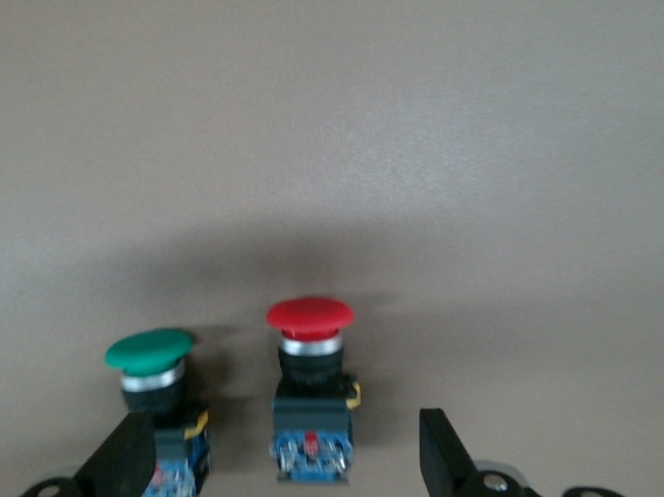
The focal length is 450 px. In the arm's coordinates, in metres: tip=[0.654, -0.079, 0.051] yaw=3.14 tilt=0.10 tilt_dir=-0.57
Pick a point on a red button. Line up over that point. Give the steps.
Red button: at (312, 393)
Going straight down, the gripper lands at: (298, 383)
Offset right in the image ≈ 0.006 m
Offset up in the image ≈ -0.005 m
Image right, in the arm's axes = (cos(yaw), sin(yaw)) = (cos(3.14), sin(3.14)) = (-1.000, 0.002)
Image up, in the arm's axes = (-sin(yaw), cos(yaw)) = (-0.002, -1.000)
Move = offset right × image right + offset up × image up = 0.006 × (-1.000, 0.002) + (-0.005) × (-0.002, -1.000) = (-0.006, 0.005) m
New position = tip + move = (0.654, -0.079) + (-0.006, 0.005) = (0.648, -0.074) m
Length of the move = √((-0.006)² + 0.005²) = 0.008 m
Already lined up (within 0.02 m)? 0.008 < 0.02, so yes
